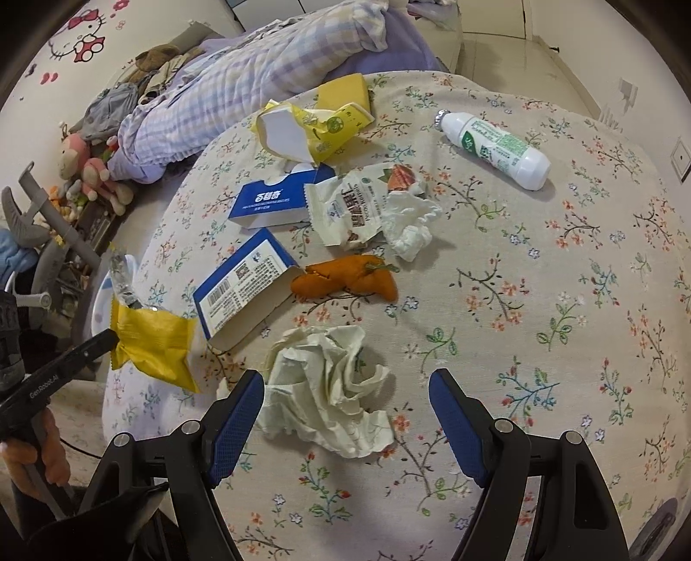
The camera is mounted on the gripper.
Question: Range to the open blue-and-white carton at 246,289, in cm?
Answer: ~18.6 cm.

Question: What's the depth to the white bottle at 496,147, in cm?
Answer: ~17.0 cm.

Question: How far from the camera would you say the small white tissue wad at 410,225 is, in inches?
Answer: ~6.7 in.

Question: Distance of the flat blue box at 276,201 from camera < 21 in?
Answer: Yes.

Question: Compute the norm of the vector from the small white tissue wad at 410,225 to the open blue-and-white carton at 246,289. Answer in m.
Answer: ~0.125 m.

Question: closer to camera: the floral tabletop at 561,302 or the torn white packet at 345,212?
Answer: The floral tabletop.

